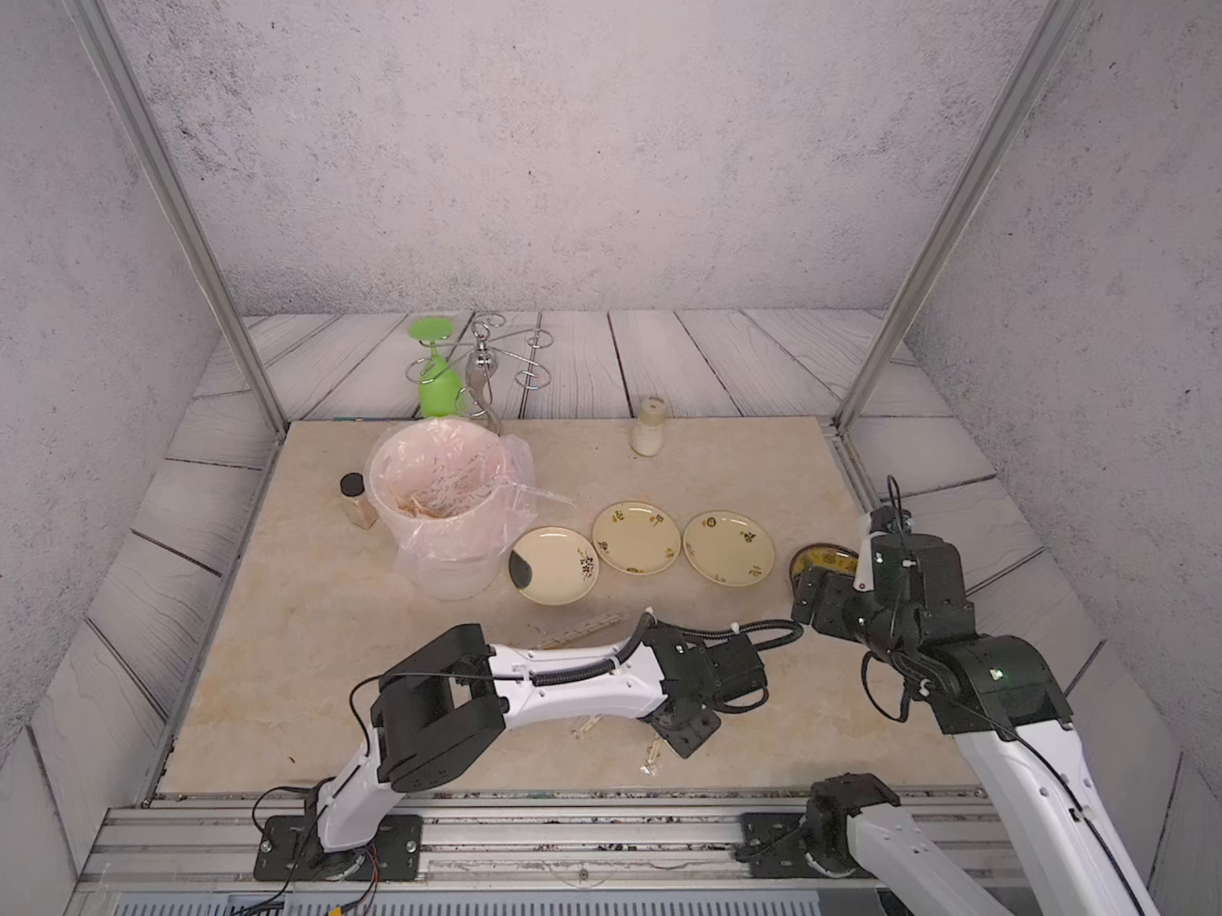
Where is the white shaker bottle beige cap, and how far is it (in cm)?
(649, 439), 117.0 cm
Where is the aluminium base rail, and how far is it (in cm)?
(513, 841), 75.9 cm
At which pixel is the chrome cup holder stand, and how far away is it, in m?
(484, 350), 0.925 m
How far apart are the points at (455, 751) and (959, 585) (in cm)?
43.6
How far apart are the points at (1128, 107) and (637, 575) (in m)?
0.834
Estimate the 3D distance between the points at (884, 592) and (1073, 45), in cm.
75.6
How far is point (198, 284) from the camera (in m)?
0.986
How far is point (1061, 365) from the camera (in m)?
0.762
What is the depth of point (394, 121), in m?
0.847
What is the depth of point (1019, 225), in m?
0.826
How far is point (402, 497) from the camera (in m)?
0.917
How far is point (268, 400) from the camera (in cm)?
120.1
